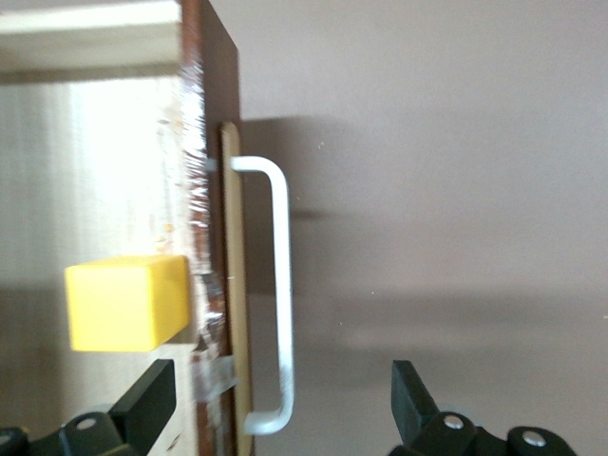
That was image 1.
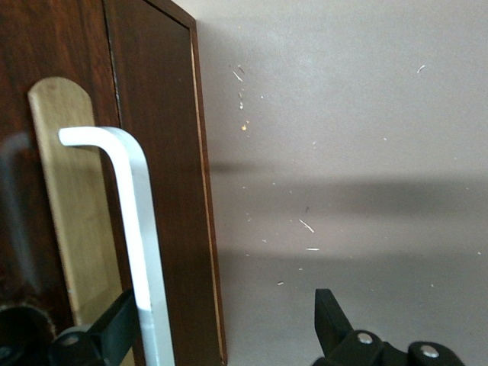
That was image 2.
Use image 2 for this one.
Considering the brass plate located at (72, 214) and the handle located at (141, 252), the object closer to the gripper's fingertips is the handle.
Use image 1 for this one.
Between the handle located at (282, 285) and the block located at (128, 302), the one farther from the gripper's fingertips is the block.
